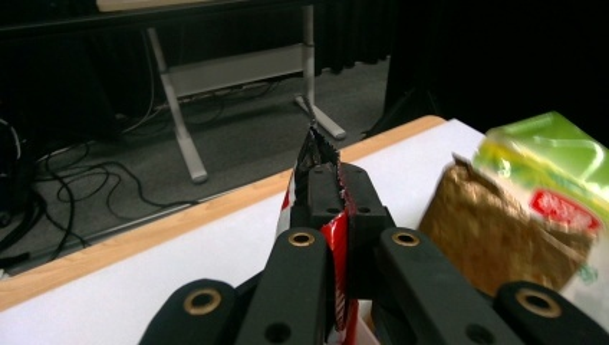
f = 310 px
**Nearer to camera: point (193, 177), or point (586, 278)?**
point (586, 278)

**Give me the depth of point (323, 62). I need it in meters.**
2.14

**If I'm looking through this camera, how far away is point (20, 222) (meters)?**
1.24

